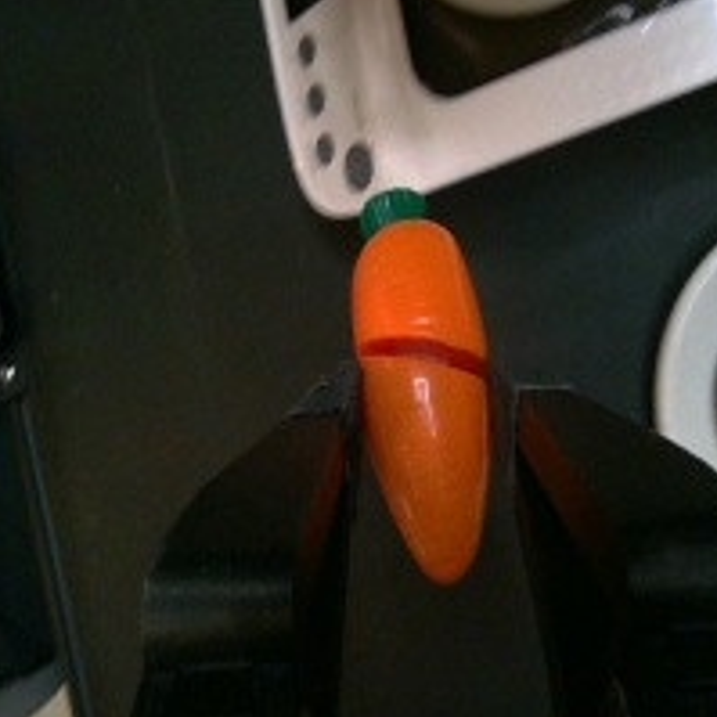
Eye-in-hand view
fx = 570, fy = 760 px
1. camera to the point at (275, 545) distance pls
Roughly is fine.
0.08m
2. Estimate the camera's range to the point at (254, 617). Roughly is fine.
0.07m
3. Next: the point at (77, 376) or the carrot at pixel (423, 405), which is closer to the camera?
the carrot at pixel (423, 405)
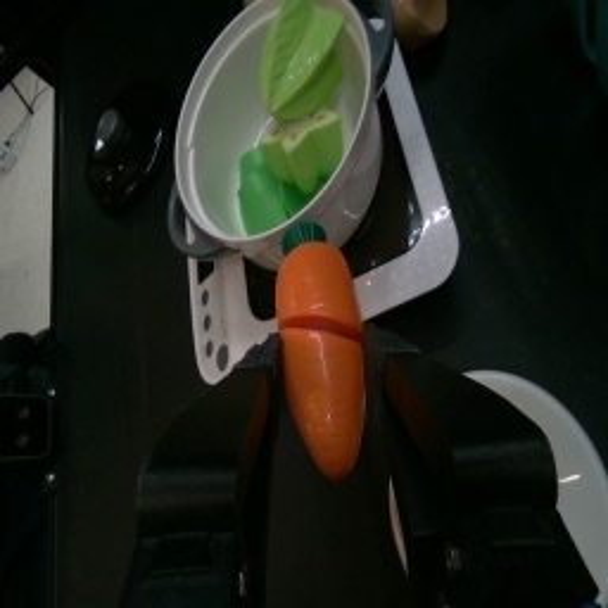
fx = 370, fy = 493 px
4. camera to the carrot at pixel (321, 357) distance pls
Roughly is fine.
0.13m
5. Estimate the camera's range to the point at (393, 450). Roughly is fine.
0.12m
